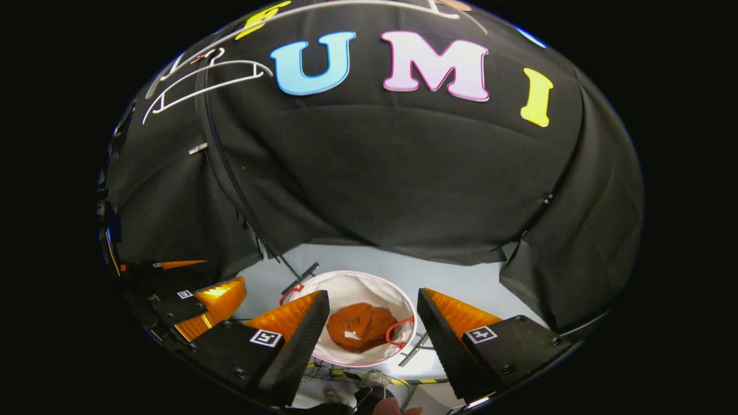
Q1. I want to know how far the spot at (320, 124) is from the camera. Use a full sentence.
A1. The spot at (320, 124) has a depth from the camera of 56.9 cm.

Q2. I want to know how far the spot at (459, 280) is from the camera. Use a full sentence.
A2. The spot at (459, 280) has a depth from the camera of 103.0 cm.

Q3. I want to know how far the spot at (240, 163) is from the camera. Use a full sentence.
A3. The spot at (240, 163) has a depth from the camera of 71.4 cm.

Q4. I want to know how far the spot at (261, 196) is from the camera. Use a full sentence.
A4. The spot at (261, 196) has a depth from the camera of 89.3 cm.

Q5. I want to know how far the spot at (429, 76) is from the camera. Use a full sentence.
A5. The spot at (429, 76) has a depth from the camera of 39.6 cm.

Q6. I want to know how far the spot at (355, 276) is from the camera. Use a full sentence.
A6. The spot at (355, 276) has a depth from the camera of 48.8 cm.

